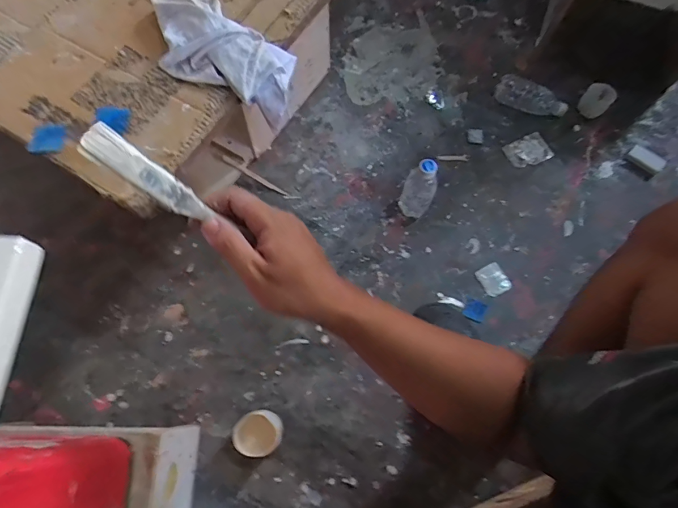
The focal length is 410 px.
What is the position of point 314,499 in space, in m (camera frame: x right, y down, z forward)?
(-0.042, 0.416, 0.701)

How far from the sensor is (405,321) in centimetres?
39.5

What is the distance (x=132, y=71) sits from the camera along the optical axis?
1.643 ft

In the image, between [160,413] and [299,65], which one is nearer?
[160,413]

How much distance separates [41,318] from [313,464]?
578 millimetres

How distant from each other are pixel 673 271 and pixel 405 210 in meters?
0.526

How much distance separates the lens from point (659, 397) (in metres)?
0.261

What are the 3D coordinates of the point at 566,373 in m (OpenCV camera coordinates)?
(0.207, 0.109, 0.376)

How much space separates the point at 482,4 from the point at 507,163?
20.37 inches

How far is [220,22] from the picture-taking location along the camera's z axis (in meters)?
0.483

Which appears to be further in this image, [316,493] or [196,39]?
[316,493]

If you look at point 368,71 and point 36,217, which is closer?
point 36,217

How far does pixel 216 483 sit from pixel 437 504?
37.7cm

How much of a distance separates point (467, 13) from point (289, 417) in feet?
3.453

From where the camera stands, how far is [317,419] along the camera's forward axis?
2.436ft

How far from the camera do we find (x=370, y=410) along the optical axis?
29.40 inches

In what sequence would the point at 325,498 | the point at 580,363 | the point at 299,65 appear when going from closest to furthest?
1. the point at 580,363
2. the point at 325,498
3. the point at 299,65

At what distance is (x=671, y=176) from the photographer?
899 mm

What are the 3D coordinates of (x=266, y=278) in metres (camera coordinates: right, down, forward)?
(-0.060, 0.020, 0.340)

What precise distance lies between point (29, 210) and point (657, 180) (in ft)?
4.426

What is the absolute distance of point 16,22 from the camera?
0.523 meters

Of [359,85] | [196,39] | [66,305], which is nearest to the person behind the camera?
[196,39]

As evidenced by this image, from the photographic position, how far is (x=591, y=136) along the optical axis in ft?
3.081
